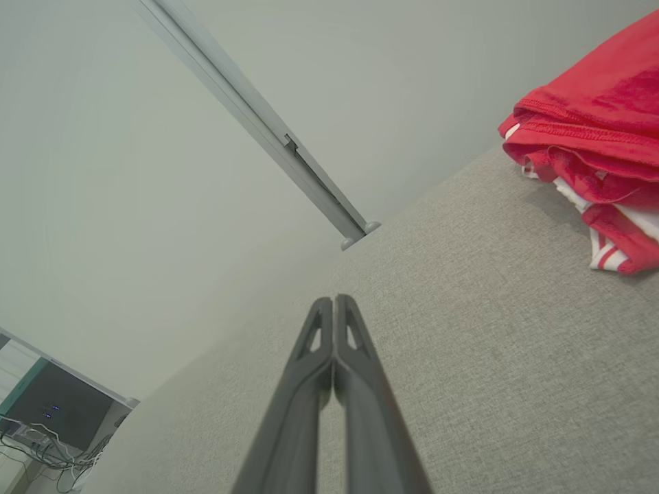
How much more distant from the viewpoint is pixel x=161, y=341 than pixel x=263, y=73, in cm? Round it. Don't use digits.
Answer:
Thirty-four centimetres.
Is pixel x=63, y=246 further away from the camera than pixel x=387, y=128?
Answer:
Yes.
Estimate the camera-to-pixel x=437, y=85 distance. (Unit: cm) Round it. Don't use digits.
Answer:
Sixty-five centimetres.
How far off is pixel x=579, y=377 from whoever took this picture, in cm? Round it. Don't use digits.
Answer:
Seventeen centimetres.
